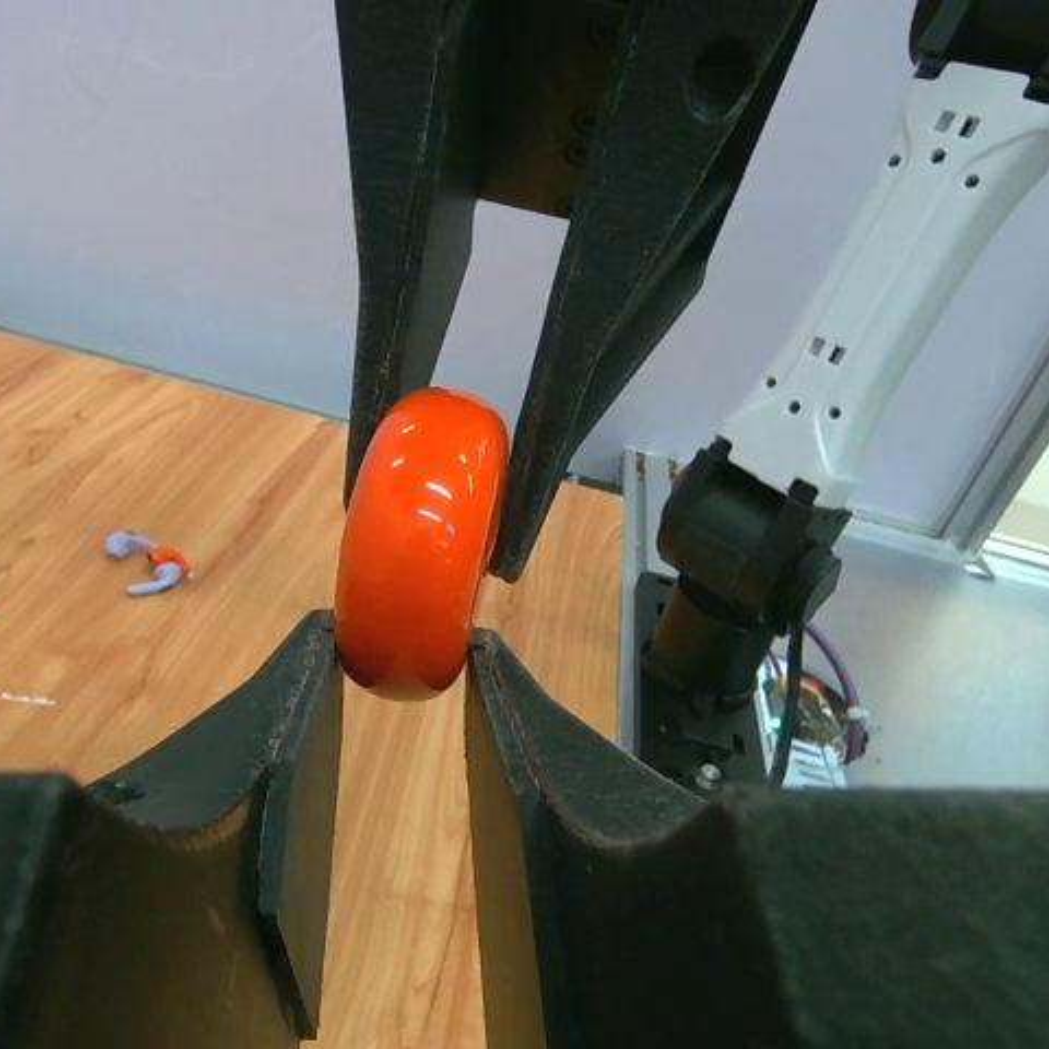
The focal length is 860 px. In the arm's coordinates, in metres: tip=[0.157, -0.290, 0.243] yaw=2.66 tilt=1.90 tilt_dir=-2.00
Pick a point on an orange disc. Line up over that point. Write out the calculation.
Orange disc: at (425, 501)
Spot straight below the gripper: (402, 638)
Gap right in the picture ≈ -0.003 m
Gap up in the picture ≈ -0.018 m, ignoring height (the point only appears above the landing spot because of the viewpoint)
Picture right, in the arm's axes = (cos(yaw), sin(yaw)) = (cos(2.66), sin(2.66)) = (-0.886, 0.463)
Picture up, in the arm's axes = (-sin(yaw), cos(yaw)) = (-0.463, -0.886)
Move = gap right · picture right + gap up · picture up = -0.003 · (-0.886, 0.463) + (-0.018) · (-0.463, -0.886) = (0.011, 0.015) m
Goal = tip + move = (0.157, -0.290) + (0.011, 0.015) = (0.168, -0.275) m
Distance to move = √(0.011² + 0.015²) = 0.019 m
Lined up to begin with (within 0.02 m)? 0.019 < 0.02, so yes
